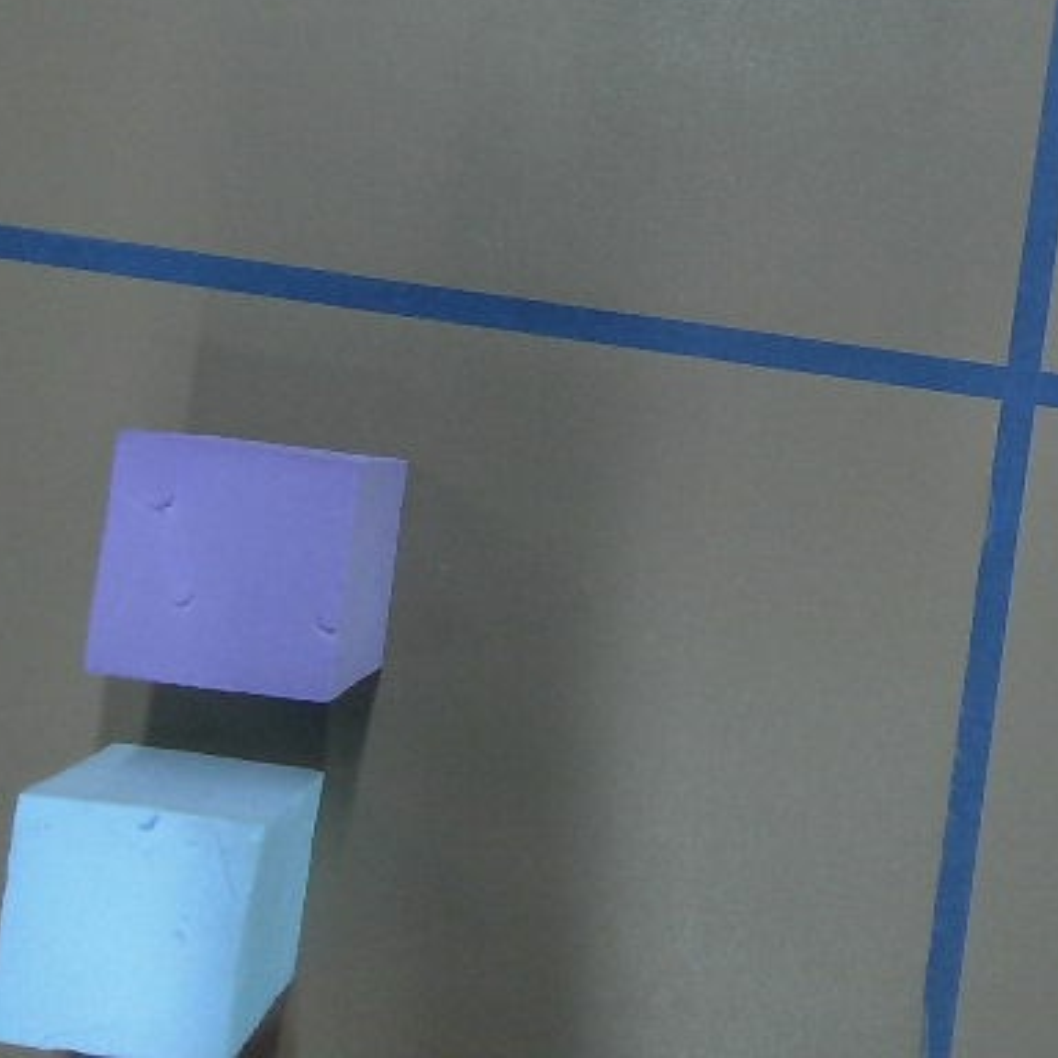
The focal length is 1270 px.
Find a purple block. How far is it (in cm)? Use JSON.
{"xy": [249, 555], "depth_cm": 31.3}
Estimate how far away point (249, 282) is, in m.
0.376
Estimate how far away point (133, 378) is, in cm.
37.5
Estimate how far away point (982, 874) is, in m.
0.366
